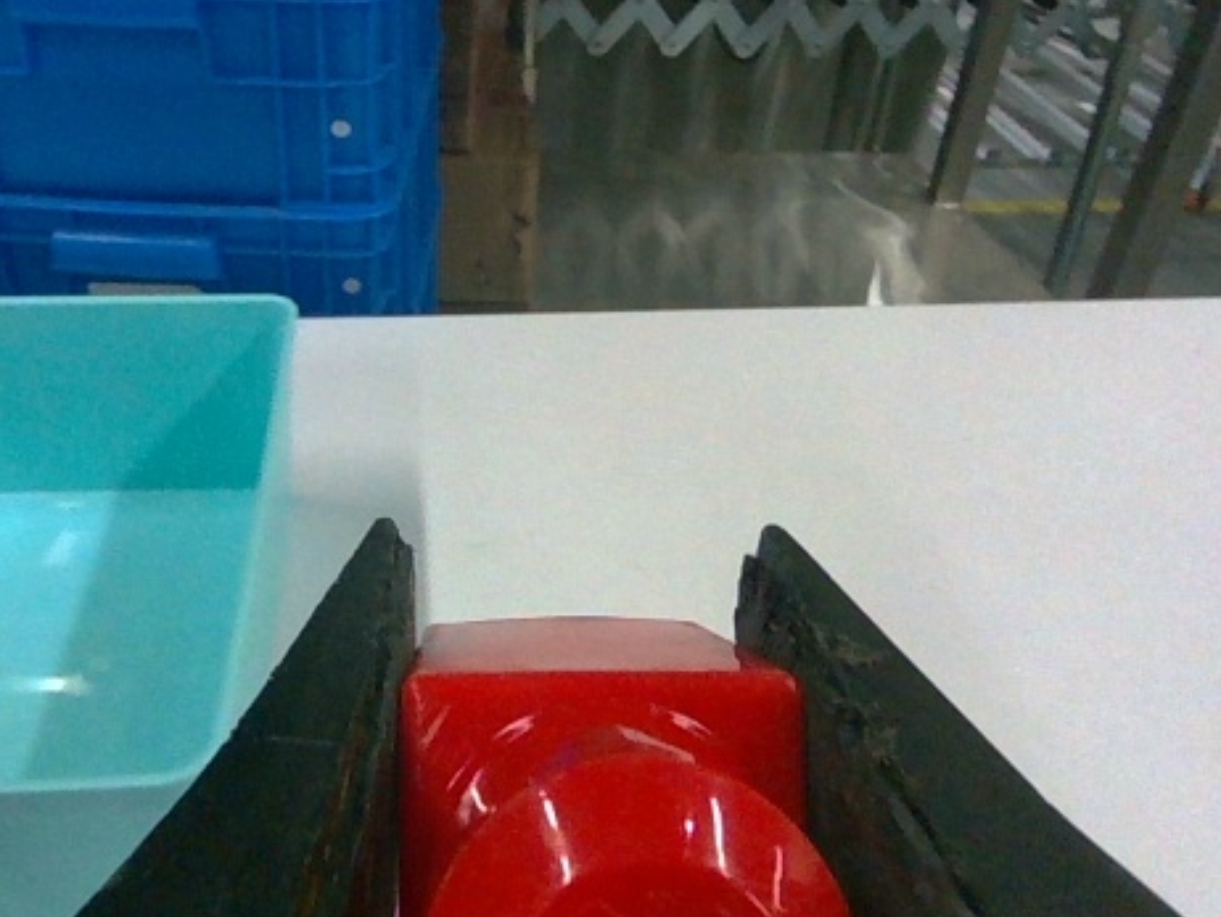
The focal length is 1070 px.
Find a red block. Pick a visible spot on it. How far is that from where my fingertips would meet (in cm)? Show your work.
Where the fingertips would meet: at (566, 564), depth ~ 10.1 cm
Red block: at (603, 770), depth ~ 6.8 cm
Forward = object depth - fingertip depth = 6.8 - 10.1 = -3.3 cm
Right of the fingertips ~ -0.1 cm
Down from the fingertips ~ 0.6 cm
Straight-line distance = sqrt(forward**2 + right**2 + down**2) = sqrt((-3.3)**2 + (-0.1)**2 + 0.6**2) = 3.4 cm
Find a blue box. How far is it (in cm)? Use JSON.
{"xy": [75, 70], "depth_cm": 62.6}
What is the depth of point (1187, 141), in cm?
101.8
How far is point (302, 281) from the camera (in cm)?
68.7
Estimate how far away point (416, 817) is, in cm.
8.0
